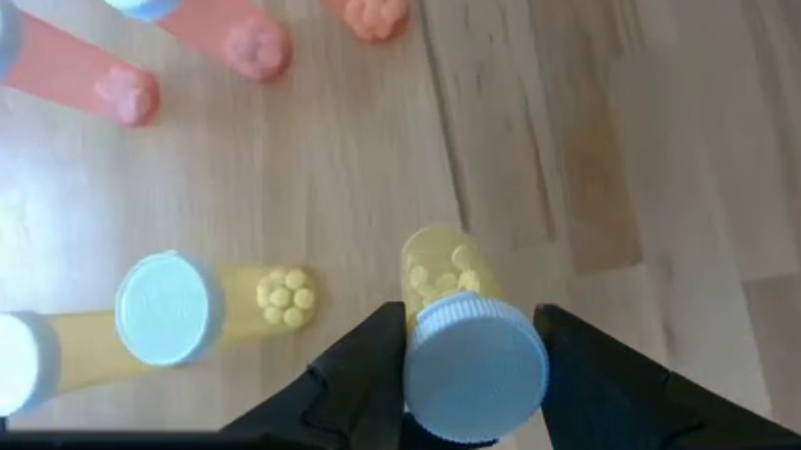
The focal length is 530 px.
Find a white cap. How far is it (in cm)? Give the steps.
Position in the image: (477, 357)
Edges: (476, 295), (476, 441)
Size in pixels = 441 - 295 = 146 px
Physical size ≈ 2.6 cm
Distance = focal length × physical size / size in pixels = 530 × 2.6 / 146 = 9.4 cm
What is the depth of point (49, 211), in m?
0.211
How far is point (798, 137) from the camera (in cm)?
27.4
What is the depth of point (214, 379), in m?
0.188
